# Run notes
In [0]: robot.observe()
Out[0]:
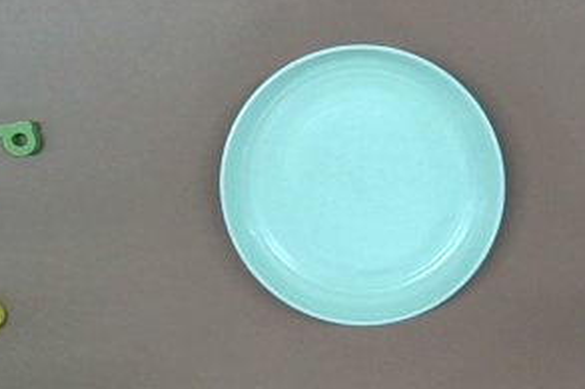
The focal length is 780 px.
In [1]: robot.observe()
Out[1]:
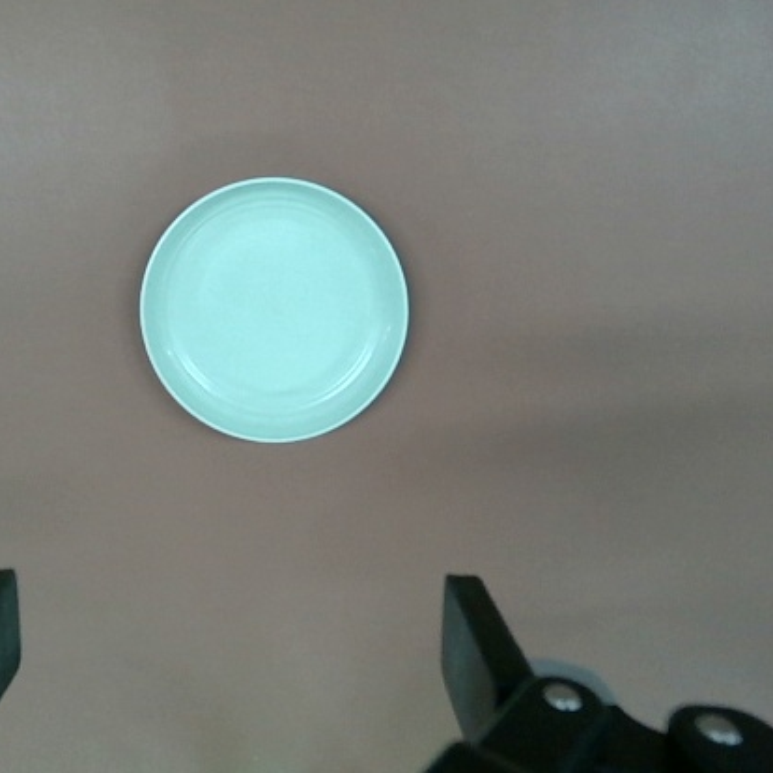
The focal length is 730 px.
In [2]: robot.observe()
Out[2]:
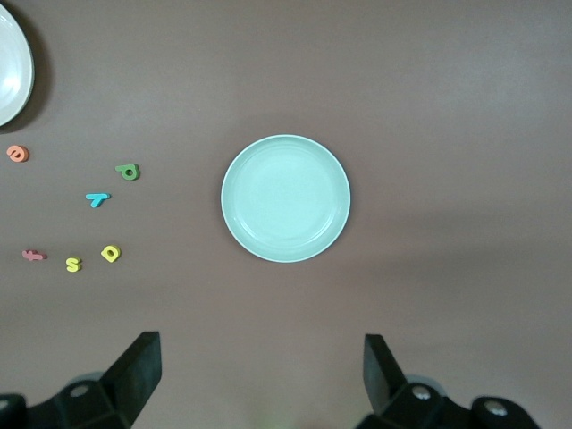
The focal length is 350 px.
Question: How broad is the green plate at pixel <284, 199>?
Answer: The width of the green plate at pixel <284, 199> is 199mm.

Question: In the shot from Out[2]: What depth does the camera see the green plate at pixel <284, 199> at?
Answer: The camera depth at the green plate at pixel <284, 199> is 551mm.

